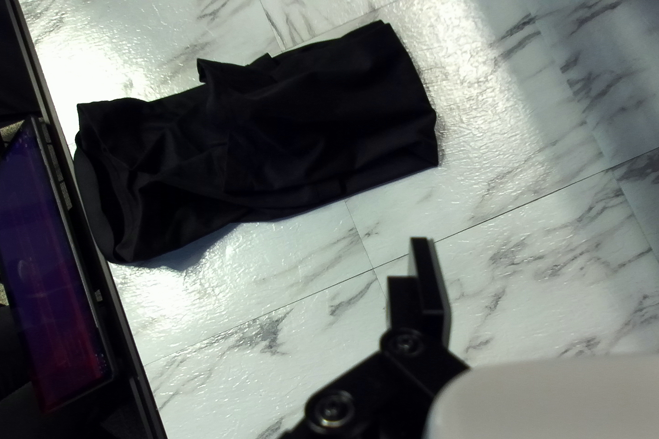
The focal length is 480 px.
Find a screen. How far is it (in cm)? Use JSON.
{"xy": [45, 274], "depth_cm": 61.6}
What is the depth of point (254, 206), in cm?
58.6
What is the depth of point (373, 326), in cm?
57.1
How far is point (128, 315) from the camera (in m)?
0.596
